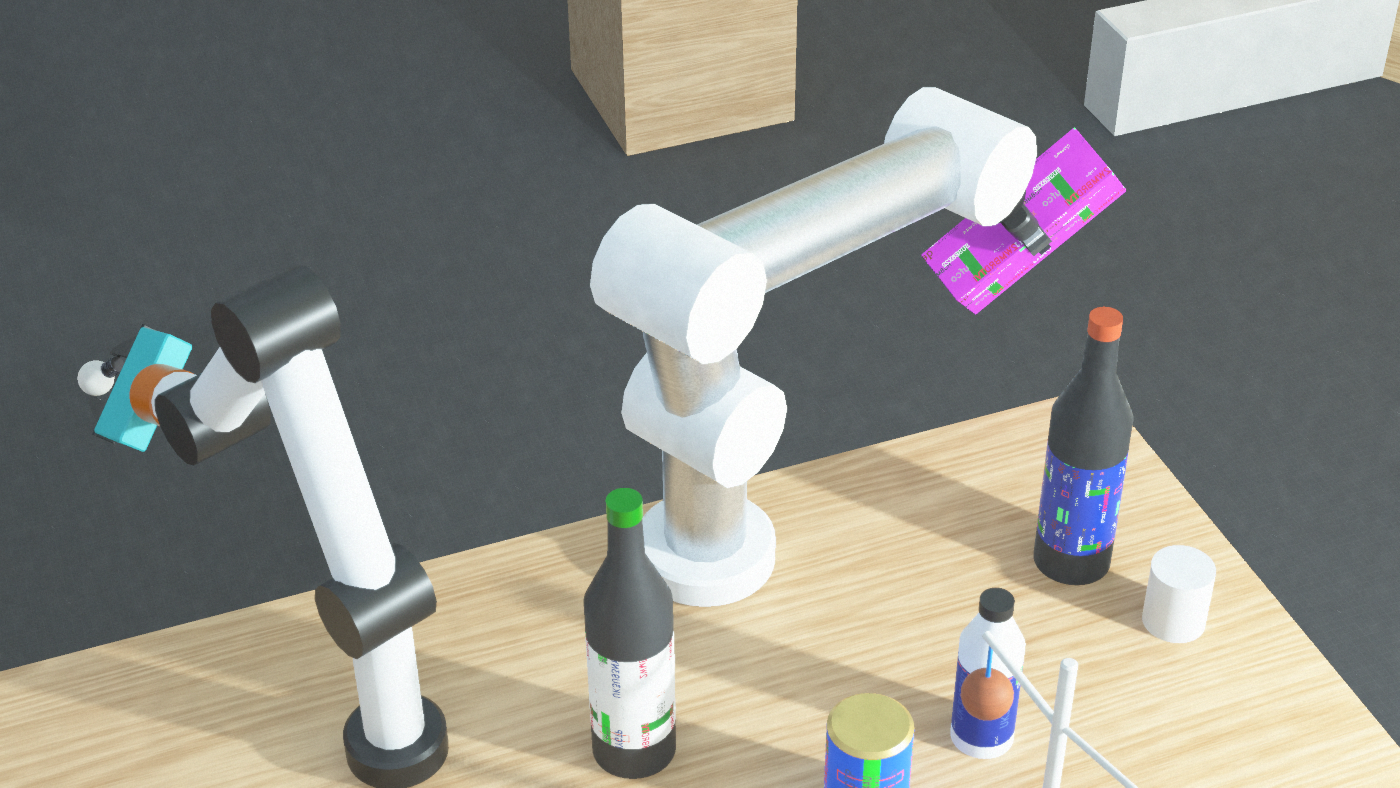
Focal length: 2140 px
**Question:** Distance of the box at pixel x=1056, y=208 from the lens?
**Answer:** About 2.30 m

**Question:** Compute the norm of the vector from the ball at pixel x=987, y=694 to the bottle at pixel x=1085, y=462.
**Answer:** About 0.35 m

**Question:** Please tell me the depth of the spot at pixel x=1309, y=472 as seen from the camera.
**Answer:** About 3.31 m

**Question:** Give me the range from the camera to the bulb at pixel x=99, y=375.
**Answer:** About 2.09 m

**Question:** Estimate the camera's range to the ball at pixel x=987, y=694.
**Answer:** About 1.72 m

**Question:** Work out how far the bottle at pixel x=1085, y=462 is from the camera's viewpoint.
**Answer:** About 1.99 m

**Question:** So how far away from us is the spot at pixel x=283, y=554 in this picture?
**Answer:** About 3.19 m

